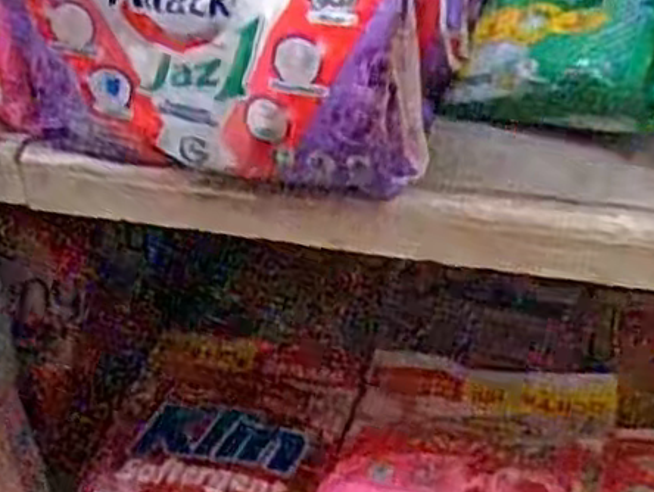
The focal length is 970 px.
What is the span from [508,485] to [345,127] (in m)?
0.27

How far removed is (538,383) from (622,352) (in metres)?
0.06

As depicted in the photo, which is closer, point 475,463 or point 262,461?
point 475,463

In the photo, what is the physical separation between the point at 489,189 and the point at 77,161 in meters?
0.16

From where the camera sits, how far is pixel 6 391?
0.51 meters

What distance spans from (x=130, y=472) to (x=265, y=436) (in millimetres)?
87

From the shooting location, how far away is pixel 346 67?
303 millimetres

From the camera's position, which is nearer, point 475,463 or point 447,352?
point 475,463

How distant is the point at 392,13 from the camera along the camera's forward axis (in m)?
0.30

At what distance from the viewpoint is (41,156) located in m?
0.38

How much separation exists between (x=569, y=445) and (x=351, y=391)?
0.486ft

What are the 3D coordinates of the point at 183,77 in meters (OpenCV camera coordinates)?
(-0.048, -0.056, 0.326)

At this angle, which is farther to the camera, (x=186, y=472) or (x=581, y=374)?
(x=581, y=374)

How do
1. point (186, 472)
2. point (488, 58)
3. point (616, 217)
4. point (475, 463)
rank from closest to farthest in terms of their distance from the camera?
point (616, 217) → point (488, 58) → point (475, 463) → point (186, 472)

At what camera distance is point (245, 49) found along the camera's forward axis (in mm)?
315

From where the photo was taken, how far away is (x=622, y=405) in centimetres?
64.0

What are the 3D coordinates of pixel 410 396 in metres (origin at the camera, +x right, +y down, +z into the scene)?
(0.055, 0.101, 0.648)

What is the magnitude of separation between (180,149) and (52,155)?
68mm

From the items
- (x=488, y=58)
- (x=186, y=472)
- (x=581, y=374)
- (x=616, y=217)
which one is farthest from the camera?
(x=581, y=374)

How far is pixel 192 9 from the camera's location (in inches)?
12.34

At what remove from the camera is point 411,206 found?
335mm

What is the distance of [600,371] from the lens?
2.184ft

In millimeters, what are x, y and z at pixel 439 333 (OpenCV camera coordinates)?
(80, 62, 690)
